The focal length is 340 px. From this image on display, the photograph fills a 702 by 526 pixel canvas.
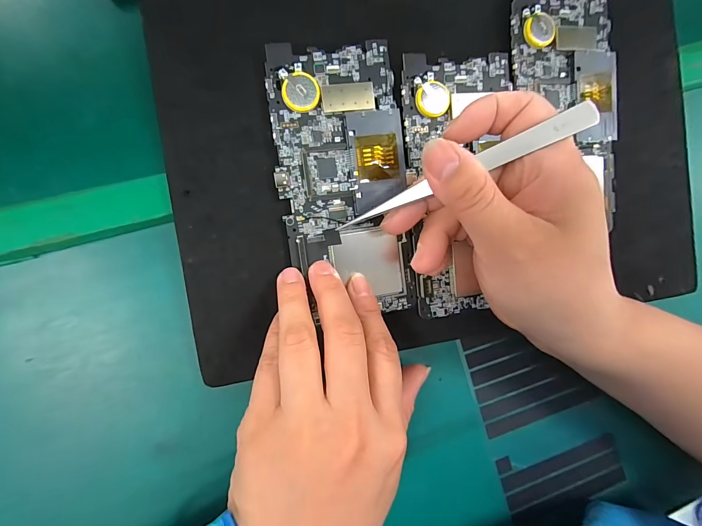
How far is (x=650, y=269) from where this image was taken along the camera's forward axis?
256mm

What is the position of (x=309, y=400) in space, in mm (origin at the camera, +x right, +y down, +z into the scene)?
(-18, 58, 144)

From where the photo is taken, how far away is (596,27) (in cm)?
22.0

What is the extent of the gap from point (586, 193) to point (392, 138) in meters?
0.099

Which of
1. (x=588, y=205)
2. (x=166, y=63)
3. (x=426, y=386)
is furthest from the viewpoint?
(x=426, y=386)

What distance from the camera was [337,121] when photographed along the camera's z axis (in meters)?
0.188

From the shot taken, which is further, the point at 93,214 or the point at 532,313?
the point at 93,214

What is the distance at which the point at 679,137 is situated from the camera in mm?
250

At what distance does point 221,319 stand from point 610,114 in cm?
27.7

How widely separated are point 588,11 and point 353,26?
6.12 inches

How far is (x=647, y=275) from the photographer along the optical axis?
255 millimetres

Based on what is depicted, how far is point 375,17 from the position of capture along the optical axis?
196mm

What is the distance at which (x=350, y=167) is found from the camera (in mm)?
193

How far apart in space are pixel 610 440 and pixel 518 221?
21.4 cm

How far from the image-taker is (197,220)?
0.181 meters

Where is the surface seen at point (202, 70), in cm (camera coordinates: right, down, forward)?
(-8.1, -10.5, 17.7)

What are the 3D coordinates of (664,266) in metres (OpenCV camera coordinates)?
(0.226, 0.002, 0.255)

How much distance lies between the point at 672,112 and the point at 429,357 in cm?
24.6

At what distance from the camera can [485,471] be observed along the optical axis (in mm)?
235

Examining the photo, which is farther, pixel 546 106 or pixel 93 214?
pixel 93 214

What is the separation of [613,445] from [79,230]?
1.232 feet

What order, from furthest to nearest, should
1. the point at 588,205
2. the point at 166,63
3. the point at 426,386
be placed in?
the point at 426,386
the point at 166,63
the point at 588,205
